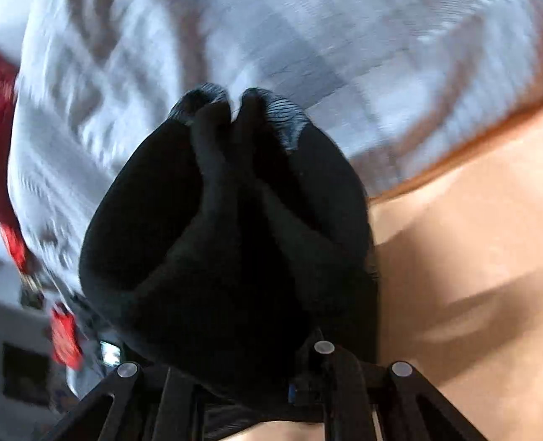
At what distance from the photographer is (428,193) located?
0.20 meters

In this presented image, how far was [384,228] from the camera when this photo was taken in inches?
8.90

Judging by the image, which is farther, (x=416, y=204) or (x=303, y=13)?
(x=416, y=204)

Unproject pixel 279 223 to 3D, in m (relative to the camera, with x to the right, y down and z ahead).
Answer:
(0.003, 0.001, 0.101)

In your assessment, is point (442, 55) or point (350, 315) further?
point (442, 55)

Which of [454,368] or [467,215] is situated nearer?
[454,368]

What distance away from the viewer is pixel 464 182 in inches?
6.94

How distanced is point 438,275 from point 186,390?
198 millimetres

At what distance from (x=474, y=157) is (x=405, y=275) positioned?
126 millimetres

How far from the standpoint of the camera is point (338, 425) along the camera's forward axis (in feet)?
0.15

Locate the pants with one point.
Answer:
(227, 242)

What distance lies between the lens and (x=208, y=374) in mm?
65

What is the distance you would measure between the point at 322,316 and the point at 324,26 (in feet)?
0.68

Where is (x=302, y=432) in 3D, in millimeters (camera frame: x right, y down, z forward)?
(34, 213, 193)

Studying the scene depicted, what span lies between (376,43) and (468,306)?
8.44 inches

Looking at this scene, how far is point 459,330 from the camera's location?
143 millimetres

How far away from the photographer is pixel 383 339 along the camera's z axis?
7.35 inches

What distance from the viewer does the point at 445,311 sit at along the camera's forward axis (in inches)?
6.21
